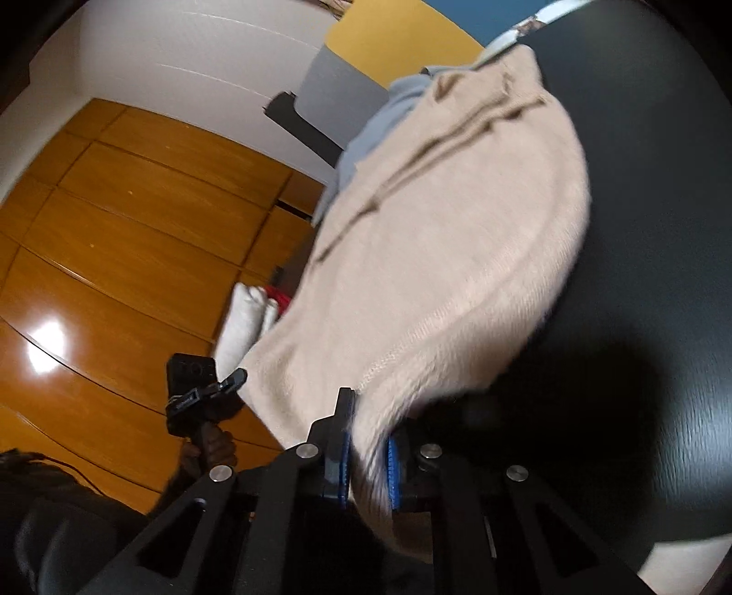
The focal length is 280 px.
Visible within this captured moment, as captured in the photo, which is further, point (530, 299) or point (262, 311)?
point (262, 311)

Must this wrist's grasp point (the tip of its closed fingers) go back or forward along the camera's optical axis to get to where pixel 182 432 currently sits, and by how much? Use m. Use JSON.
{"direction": "forward", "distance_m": 0.195}

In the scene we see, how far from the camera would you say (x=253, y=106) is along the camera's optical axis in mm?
1124

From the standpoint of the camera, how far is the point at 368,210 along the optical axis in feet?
1.04

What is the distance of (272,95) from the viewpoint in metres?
1.06

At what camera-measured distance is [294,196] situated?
1.51 meters

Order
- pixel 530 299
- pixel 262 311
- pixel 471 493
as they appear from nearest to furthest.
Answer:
pixel 471 493 → pixel 530 299 → pixel 262 311

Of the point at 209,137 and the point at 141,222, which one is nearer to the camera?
the point at 141,222

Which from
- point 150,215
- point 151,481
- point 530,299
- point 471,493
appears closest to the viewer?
point 471,493

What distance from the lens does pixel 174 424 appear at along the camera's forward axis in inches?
12.38

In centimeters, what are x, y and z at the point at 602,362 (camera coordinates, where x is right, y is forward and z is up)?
(9.7, 8.4, -1.7)

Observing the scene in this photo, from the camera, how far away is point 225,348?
0.59 metres

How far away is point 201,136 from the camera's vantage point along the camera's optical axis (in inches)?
49.09

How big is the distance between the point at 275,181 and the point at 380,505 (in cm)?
173.4

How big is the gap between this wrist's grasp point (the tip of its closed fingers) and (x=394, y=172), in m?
0.24

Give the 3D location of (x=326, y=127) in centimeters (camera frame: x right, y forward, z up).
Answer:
(-17.4, 102.2, 84.6)

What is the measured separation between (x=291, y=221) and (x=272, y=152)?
0.51m

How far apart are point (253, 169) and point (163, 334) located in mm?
1060

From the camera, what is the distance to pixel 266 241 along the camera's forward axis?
137.7 centimetres

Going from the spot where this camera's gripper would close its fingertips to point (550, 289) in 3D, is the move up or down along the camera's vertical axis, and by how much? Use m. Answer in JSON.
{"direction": "up", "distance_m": 0.048}

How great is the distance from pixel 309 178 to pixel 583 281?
1783mm

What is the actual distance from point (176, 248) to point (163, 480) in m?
1.11

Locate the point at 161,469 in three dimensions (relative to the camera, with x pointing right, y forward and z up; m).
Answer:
(-0.928, 0.886, -0.677)

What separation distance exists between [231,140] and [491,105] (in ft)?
5.83

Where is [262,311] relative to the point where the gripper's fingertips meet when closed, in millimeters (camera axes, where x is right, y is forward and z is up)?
(-228, 457, 53)

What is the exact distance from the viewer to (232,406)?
0.35 m

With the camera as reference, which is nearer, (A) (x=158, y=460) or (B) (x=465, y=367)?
(B) (x=465, y=367)
